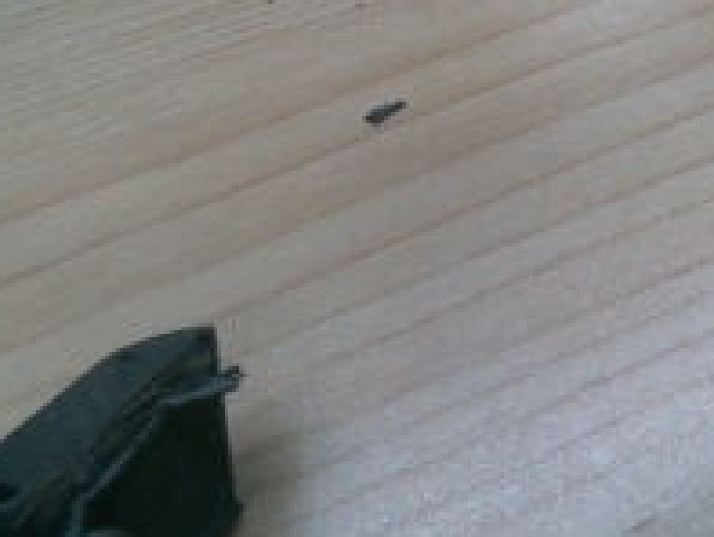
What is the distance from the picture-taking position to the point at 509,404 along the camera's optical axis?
105 mm

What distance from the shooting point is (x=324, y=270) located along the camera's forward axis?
0.396 ft

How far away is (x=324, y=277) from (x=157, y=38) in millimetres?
60

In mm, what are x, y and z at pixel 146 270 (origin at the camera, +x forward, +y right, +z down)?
(125, -31, 1)

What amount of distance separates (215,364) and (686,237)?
2.80 inches

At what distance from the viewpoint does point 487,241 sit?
0.119 m

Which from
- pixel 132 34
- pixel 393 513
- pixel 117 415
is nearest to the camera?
pixel 117 415

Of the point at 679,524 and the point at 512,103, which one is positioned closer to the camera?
the point at 679,524

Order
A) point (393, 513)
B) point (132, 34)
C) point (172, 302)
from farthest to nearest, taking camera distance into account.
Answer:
1. point (132, 34)
2. point (172, 302)
3. point (393, 513)

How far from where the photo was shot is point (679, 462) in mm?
97

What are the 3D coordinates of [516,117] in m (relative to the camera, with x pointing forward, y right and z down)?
(0.130, 0.027, -0.025)

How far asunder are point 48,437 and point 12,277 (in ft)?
0.208

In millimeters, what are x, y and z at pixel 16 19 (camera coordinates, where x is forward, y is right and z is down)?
(157, -61, -45)

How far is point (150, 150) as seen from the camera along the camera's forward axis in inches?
5.40

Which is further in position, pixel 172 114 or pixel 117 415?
pixel 172 114

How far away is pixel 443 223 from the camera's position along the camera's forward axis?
122 mm

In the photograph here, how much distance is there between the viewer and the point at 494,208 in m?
0.122

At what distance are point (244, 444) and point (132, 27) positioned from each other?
0.084m

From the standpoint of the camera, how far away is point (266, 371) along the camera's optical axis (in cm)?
11.3

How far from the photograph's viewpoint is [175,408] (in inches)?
3.12

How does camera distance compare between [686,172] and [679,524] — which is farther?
[686,172]

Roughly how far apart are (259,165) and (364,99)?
0.021m

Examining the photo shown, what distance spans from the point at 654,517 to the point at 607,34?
0.278 ft
